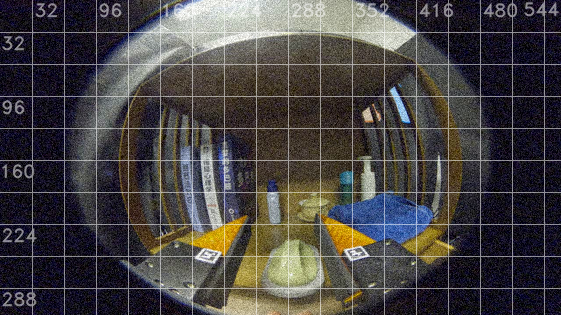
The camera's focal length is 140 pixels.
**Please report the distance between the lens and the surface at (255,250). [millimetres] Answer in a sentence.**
The scene depth at the surface at (255,250) is 222 millimetres.

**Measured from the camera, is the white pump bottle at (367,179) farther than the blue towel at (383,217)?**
Yes.

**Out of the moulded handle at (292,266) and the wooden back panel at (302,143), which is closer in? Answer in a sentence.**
Between the moulded handle at (292,266) and the wooden back panel at (302,143), the one more in the foreground is the moulded handle.

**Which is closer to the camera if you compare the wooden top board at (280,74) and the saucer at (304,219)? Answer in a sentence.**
From the camera's viewpoint, the closer of the wooden top board at (280,74) and the saucer at (304,219) is the wooden top board.

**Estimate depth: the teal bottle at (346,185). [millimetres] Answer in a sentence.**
The teal bottle at (346,185) has a depth from the camera of 361 millimetres.

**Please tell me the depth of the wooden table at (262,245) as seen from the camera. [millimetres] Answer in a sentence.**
The wooden table at (262,245) has a depth from the camera of 244 millimetres.

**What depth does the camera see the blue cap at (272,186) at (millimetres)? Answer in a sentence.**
The range from the camera to the blue cap at (272,186) is 370 millimetres.

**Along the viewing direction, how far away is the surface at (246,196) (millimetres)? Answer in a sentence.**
The camera sees the surface at (246,196) at a depth of 356 millimetres.

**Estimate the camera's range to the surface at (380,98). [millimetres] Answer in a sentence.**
The z-distance from the camera to the surface at (380,98) is 301 millimetres.

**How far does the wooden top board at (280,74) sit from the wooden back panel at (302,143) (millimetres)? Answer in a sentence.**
The real-world distance between the wooden back panel at (302,143) and the wooden top board at (280,74) is approximately 272 millimetres.

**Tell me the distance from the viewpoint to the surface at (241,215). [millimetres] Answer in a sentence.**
The camera sees the surface at (241,215) at a depth of 306 millimetres.

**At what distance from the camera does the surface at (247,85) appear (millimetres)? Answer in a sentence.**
The estimated depth of the surface at (247,85) from the camera is 259 millimetres.

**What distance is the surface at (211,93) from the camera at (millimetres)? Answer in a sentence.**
The surface at (211,93) lies at roughly 257 millimetres from the camera.

